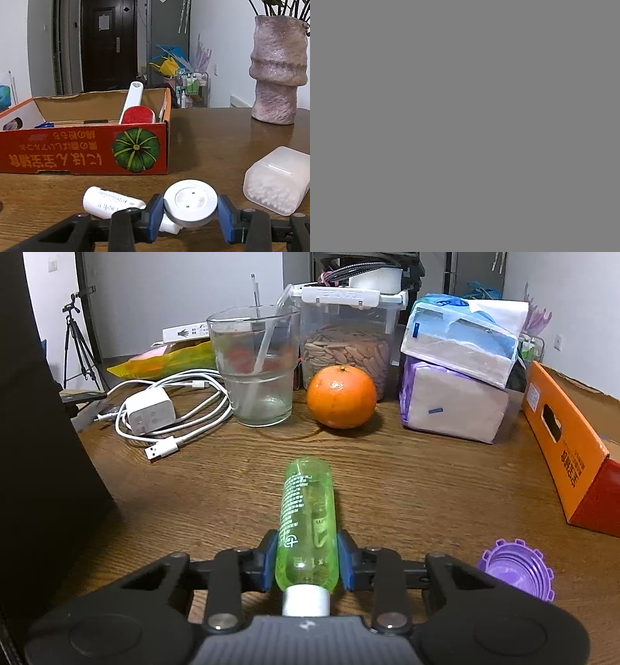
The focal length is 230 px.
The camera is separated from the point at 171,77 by 2.56 m.
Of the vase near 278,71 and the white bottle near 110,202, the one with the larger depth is the vase.
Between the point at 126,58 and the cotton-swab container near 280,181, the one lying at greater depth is the point at 126,58.
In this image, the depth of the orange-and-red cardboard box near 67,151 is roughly 0.28 m.
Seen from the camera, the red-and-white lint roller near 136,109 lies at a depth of 0.38 m.
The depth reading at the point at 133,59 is 4.56 m.
